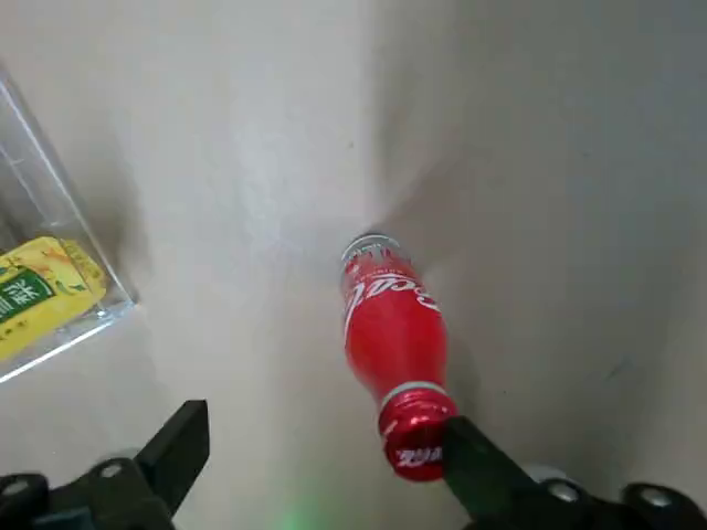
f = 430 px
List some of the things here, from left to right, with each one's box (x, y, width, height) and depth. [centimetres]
- clear plastic container: [0, 65, 134, 318]; 32.1 cm
- yellow drink carton: [0, 236, 106, 125]; 28.9 cm
- red coca-cola bottle: [341, 234, 115, 247]; 19.4 cm

